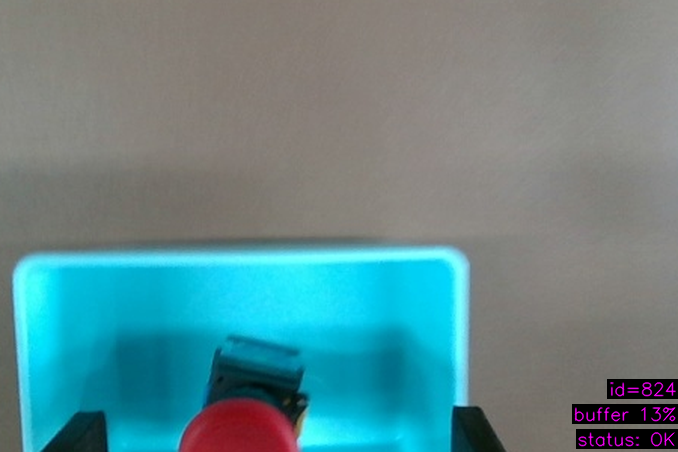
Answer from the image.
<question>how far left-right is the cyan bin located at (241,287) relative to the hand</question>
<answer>2.3 cm left.</answer>
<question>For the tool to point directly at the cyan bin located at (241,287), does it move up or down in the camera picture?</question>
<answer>Up.</answer>
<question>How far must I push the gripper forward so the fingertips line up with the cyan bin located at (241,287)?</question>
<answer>9.0 cm.</answer>
